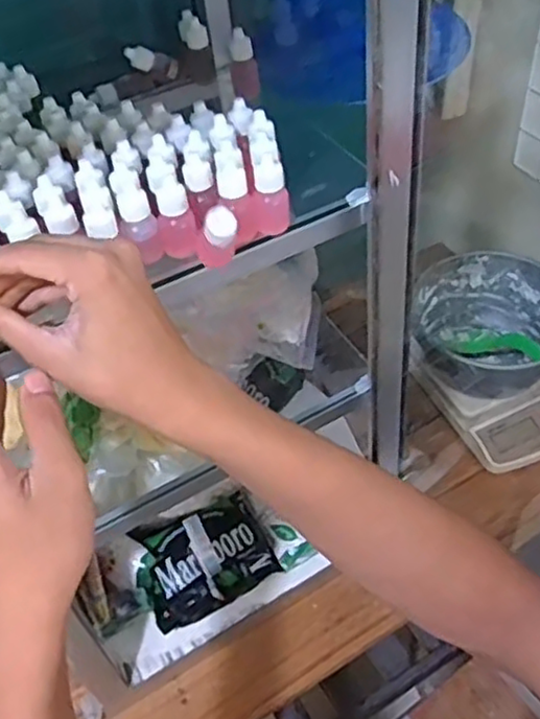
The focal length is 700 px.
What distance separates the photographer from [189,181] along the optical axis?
1.450 feet

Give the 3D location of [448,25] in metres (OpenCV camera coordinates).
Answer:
(0.137, -0.256, 0.516)

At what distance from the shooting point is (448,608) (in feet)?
1.392

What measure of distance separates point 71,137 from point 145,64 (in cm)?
16.2

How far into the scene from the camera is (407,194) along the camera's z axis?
1.366ft

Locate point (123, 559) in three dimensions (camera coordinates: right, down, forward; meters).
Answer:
(-0.140, 0.191, 0.701)

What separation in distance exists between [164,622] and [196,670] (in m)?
0.062

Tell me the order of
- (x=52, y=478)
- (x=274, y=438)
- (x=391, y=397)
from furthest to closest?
(x=391, y=397)
(x=274, y=438)
(x=52, y=478)

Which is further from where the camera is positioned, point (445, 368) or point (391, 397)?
point (445, 368)

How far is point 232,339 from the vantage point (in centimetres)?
65.1

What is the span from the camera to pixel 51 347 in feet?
1.253

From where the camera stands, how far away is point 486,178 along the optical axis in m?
0.964

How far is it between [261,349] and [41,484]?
33.4 centimetres

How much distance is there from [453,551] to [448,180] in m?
0.732

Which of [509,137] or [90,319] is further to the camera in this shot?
[509,137]

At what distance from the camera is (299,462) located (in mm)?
409

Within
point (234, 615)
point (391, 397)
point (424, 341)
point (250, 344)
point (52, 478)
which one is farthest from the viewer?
point (424, 341)

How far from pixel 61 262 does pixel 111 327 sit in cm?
4.2

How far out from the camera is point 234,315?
2.134ft

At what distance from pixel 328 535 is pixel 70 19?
20.65 inches

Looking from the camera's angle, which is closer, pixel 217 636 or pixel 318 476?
pixel 318 476

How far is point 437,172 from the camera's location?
3.391 ft

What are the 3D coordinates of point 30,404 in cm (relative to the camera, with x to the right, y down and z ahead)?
(-12.2, 2.2, 36.7)
